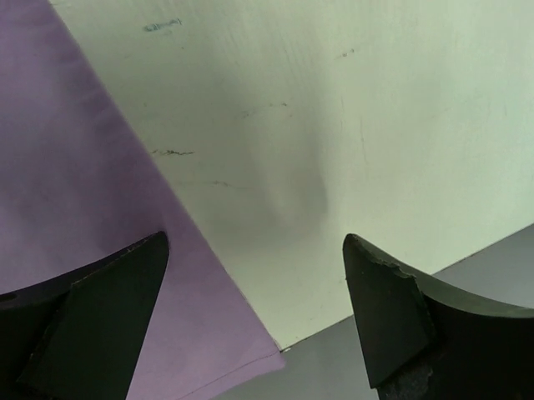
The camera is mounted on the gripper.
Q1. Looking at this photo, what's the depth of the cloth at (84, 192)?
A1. 127 millimeters

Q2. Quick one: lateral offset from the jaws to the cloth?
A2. left by 65 millimeters

